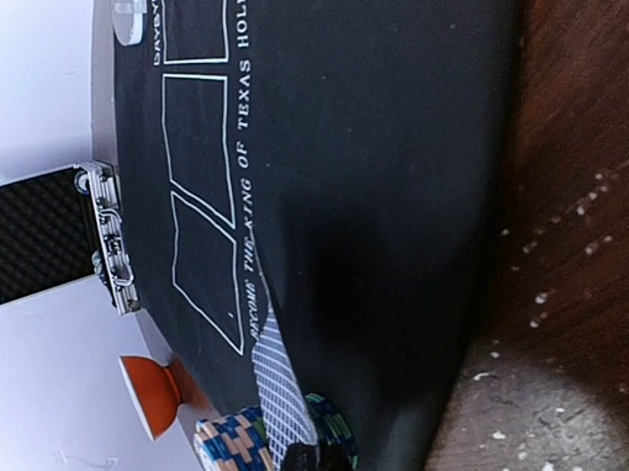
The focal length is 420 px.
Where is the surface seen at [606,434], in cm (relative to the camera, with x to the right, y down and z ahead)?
(6.4, 4.3, 6.9)

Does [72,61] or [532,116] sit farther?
[72,61]

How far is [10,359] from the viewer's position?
572mm

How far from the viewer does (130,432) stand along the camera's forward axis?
1.963 feet

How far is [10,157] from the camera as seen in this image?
0.589 meters

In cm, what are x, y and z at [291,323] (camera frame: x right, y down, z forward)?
(-0.9, 3.5, 16.6)

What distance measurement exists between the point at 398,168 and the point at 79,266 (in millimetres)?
725

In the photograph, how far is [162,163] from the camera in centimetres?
27.0

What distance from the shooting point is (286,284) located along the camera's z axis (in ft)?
0.532

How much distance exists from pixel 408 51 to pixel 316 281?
83 millimetres

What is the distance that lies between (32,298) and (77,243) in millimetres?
142

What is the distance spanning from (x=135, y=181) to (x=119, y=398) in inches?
18.20

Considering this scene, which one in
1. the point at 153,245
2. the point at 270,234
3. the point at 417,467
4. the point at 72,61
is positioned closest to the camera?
the point at 417,467

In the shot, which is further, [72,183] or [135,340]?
[135,340]

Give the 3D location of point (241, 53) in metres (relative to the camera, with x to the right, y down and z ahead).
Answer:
(-0.029, -0.071, 0.152)

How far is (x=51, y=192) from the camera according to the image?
0.611 metres

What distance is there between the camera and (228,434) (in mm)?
140

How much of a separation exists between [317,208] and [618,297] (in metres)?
0.091

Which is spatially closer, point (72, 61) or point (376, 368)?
point (376, 368)

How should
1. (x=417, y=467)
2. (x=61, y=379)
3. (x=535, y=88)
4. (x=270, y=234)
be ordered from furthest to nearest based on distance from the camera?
1. (x=61, y=379)
2. (x=270, y=234)
3. (x=417, y=467)
4. (x=535, y=88)

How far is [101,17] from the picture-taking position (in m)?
0.406

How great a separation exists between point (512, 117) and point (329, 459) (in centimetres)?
8.0

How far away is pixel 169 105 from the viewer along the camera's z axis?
0.235 metres
